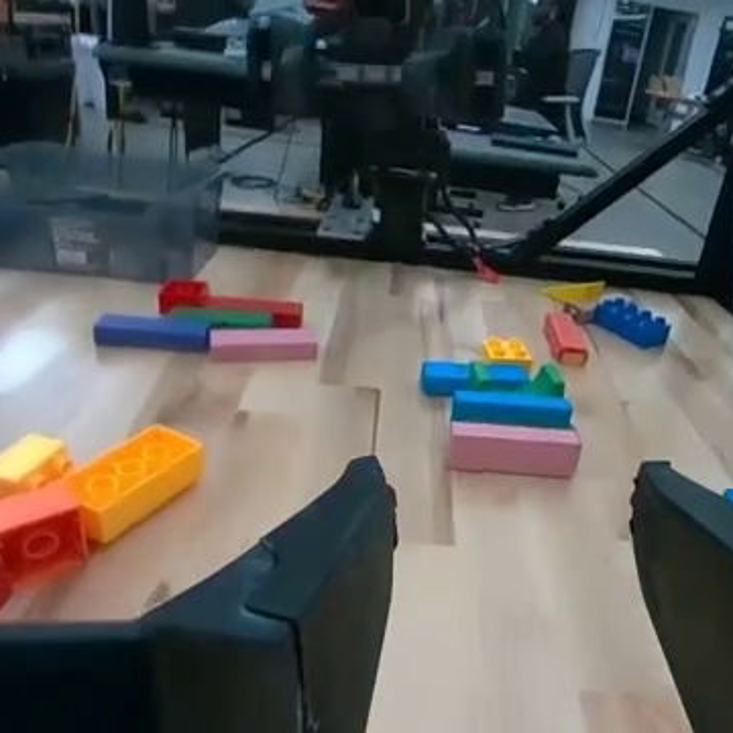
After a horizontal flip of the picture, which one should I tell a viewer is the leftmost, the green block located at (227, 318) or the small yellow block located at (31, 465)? The green block
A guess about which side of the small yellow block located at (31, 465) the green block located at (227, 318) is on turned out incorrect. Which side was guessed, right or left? Left
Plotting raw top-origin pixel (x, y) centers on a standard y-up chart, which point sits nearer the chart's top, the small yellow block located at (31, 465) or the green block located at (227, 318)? The small yellow block
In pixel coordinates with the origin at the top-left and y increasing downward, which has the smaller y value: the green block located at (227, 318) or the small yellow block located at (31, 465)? The green block
